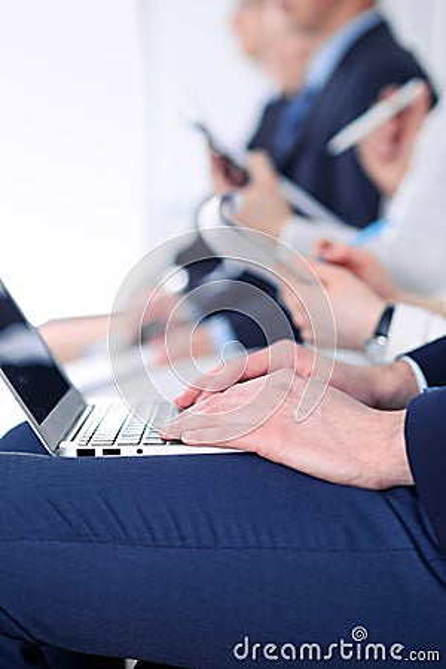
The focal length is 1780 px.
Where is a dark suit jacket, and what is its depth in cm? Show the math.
Location: (314, 156)
Edges: (228, 317), (391, 37)
Size in the image = sqrt((391 - 228)**2 + (317 - 37)**2) = 324 px
True size ~ 57.3 cm
Depth = focal length * true size / size in the image = 1780 * 57.3 / 324 = 314.8 cm
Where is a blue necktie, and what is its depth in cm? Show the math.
Location: (290, 124)
Edges: (275, 164), (308, 86)
Size in the image = sqrt((308 - 275)**2 + (164 - 86)**2) = 85 px
True size ~ 15.2 cm
Depth = focal length * true size / size in the image = 1780 * 15.2 / 85 = 318.3 cm
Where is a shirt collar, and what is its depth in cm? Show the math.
Location: (338, 48)
Edges: (304, 85), (375, 9)
Size in the image = sqrt((375 - 304)**2 + (85 - 9)**2) = 104 px
True size ~ 18.7 cm
Depth = focal length * true size / size in the image = 1780 * 18.7 / 104 = 320.1 cm
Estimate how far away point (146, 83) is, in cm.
318.9
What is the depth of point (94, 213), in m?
3.197
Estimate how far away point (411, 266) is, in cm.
234.8
